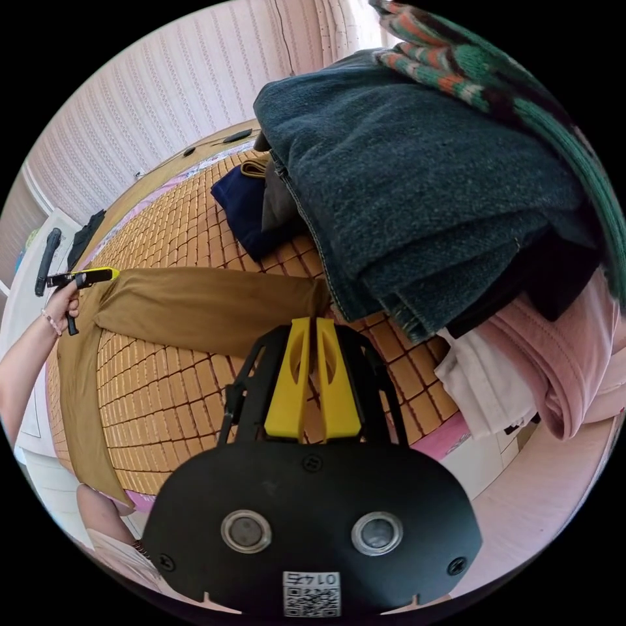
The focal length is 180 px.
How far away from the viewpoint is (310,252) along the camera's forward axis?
22.2cm

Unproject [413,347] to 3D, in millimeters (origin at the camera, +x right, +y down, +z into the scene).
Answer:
(104, 29, 167)

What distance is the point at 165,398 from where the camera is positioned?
17.6 centimetres

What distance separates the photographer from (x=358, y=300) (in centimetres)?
10.6

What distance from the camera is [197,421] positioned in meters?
0.164

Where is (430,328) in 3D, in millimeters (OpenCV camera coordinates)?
(47, 4, 62)

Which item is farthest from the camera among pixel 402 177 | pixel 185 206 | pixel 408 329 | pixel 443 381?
pixel 185 206

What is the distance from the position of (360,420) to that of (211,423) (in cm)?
17.9

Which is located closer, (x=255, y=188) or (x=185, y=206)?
(x=255, y=188)

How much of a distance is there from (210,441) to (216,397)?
5.2cm

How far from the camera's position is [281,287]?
204 millimetres

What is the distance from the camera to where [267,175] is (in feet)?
0.679

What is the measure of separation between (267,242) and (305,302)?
9.3 cm

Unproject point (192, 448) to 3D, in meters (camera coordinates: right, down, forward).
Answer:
(-0.136, 0.149, 0.153)

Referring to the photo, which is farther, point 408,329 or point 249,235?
point 249,235

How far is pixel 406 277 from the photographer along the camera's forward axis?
46 millimetres

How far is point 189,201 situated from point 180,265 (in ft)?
0.806

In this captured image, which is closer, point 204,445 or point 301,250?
point 204,445

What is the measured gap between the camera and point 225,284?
0.214 metres

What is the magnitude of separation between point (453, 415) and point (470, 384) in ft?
0.183

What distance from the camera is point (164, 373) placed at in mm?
188

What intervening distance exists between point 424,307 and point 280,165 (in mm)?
159

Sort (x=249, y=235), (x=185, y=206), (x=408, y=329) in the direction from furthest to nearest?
(x=185, y=206), (x=249, y=235), (x=408, y=329)
